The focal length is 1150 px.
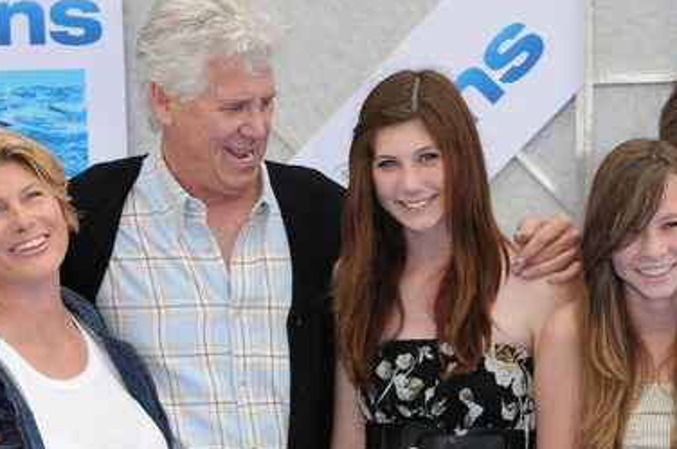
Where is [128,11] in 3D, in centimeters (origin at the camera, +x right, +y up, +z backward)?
(-72, 73, -399)

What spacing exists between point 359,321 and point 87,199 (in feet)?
1.97

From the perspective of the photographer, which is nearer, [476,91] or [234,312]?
[234,312]

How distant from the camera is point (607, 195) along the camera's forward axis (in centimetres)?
202

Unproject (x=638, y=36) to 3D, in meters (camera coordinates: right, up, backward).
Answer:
(1.00, 0.62, -3.84)

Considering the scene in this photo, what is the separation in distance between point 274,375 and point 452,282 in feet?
1.27

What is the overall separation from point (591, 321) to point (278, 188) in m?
0.70

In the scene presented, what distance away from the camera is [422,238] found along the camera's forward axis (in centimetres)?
221

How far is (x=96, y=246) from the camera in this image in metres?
2.22

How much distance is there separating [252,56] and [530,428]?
87 centimetres

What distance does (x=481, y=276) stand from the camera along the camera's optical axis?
2125mm

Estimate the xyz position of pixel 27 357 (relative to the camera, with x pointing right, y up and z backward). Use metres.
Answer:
(-0.53, -0.23, -1.95)

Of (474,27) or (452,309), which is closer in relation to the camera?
(452,309)

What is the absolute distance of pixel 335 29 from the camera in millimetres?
3982

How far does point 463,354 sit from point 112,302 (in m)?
0.68

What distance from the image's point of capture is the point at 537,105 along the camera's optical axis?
153 inches

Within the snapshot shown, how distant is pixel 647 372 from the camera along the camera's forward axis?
2.03 meters

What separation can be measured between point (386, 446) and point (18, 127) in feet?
7.58

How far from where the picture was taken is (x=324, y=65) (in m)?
3.98

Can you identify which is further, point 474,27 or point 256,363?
point 474,27

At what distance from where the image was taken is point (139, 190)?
7.55ft
